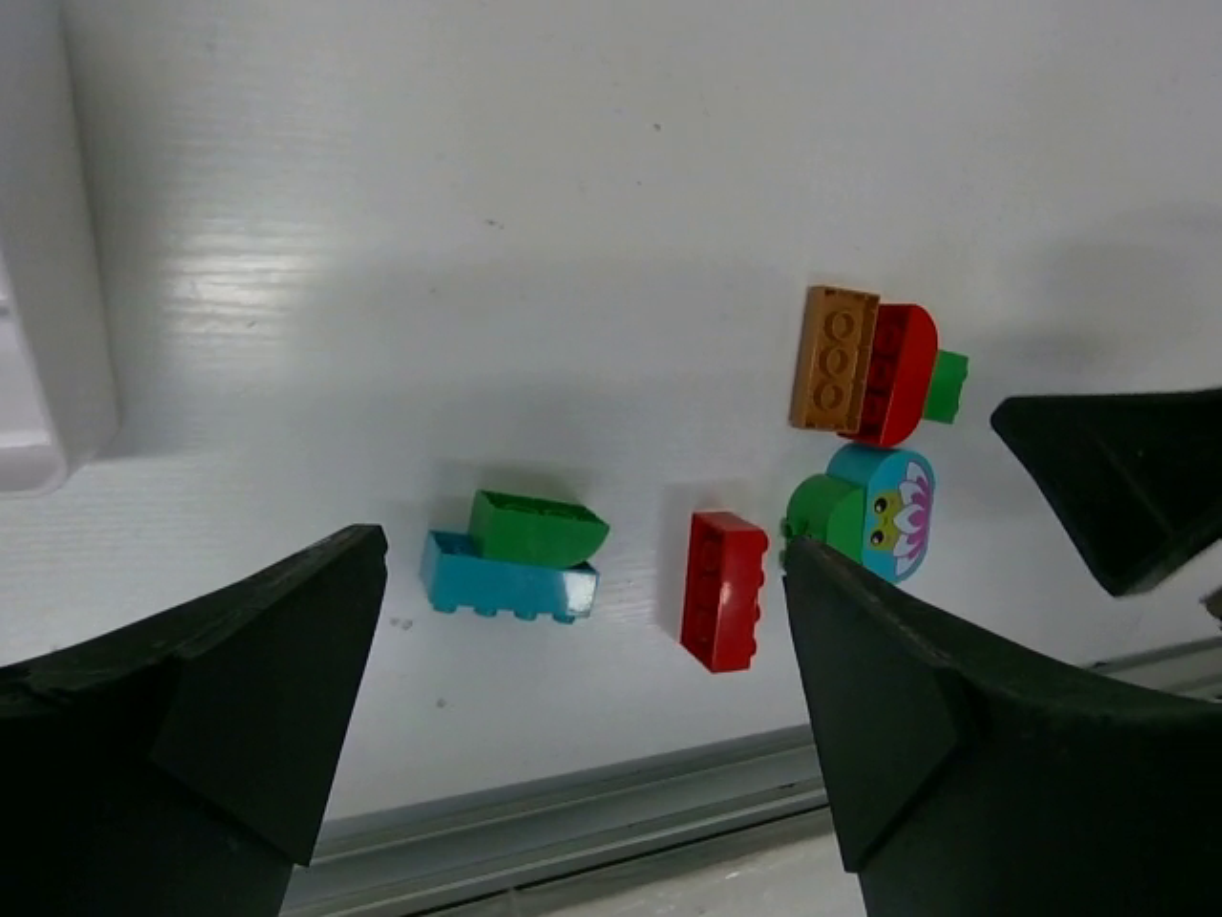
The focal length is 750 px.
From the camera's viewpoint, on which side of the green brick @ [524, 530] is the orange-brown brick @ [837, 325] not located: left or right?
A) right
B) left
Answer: B)
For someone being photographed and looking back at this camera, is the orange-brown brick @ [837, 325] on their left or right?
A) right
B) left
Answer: B)
